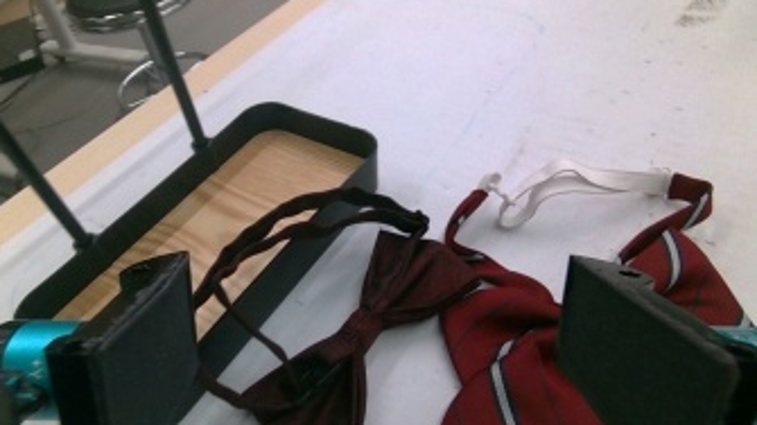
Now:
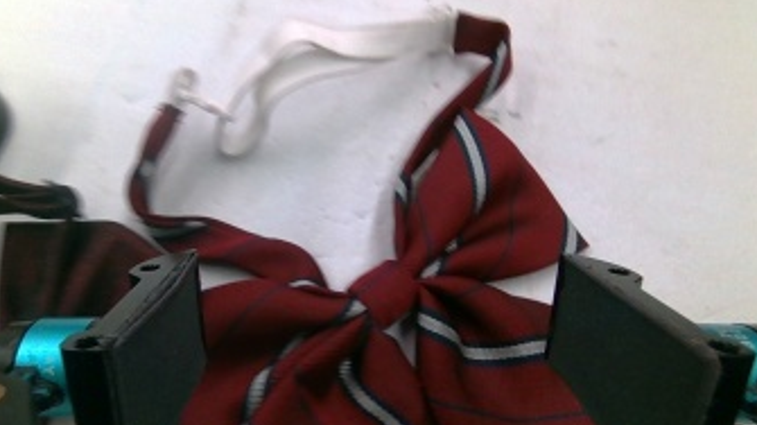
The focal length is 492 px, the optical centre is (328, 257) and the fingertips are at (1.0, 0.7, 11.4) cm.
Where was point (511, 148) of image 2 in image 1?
[704, 257]
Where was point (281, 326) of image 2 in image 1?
[527, 316]
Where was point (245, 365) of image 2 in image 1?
[499, 334]
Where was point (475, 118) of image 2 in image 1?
[679, 235]
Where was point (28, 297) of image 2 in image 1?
[388, 267]
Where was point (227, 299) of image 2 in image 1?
[496, 294]
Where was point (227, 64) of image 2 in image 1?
[510, 178]
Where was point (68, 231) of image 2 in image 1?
[416, 240]
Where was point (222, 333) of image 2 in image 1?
[487, 313]
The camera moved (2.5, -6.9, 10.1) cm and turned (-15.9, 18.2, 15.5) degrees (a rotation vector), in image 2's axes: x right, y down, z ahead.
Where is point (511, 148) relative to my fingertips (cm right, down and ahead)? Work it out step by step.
In image 1: (704, 257)
Lens distortion: small
With the camera's turn undone = (704, 257) rotated by (15.9, -18.2, -15.5) degrees = (486, 57)
Parallax in y = 57 - 148 = -91 px
Pixels from centre = 57 - 257 = -200 px
Depth = (focal length * move down - pixels from centre * move ahead) / parallax = (492 * (-6.9) - (-200) * 10.1) / (-91) = (-3394.8 - (-2020)) / (-91) = -1374.8 / (-91) = 15.1 cm
Right of the camera = (x - centre x) * depth / focal length = (511 - 328) * 15.1 / 492 = 5.6 cm
Down from the camera = (y - centre y) * depth / focal length = (148 - 257) * 15.1 / 492 = -3.3 cm
Offset = (right, down, depth) - fingertips = (5.6, -3.3, 15.1) - (1.0, 0.7, 11.4) = (4.6, -4.0, 3.7) cm
Between the fingers? no
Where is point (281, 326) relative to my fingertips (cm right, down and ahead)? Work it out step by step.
In image 1: (527, 316)
Lens distortion: small
With the camera's turn undone = (527, 316) rotated by (15.9, -18.2, -15.5) degrees = (353, 148)
Parallax in y = 148 - 326 = -178 px
Pixels from centre = 148 - 257 = -109 px
Depth = (focal length * move down - pixels from centre * move ahead) / parallax = (492 * (-6.9) - (-109) * 10.1) / (-178) = (-3394.8 - (-1100.9)) / (-178) = -2293.9 / (-178) = 12.9 cm
Right of the camera = (x - centre x) * depth / focal length = (281 - 328) * 12.9 / 492 = -1.2 cm
Down from the camera = (y - centre y) * depth / focal length = (326 - 257) * 12.9 / 492 = 1.8 cm
Offset = (right, down, depth) - fingertips = (-1.2, 1.8, 12.9) - (1.0, 0.7, 11.4) = (-2.2, 1.1, 1.5) cm
Between the fingers? maybe
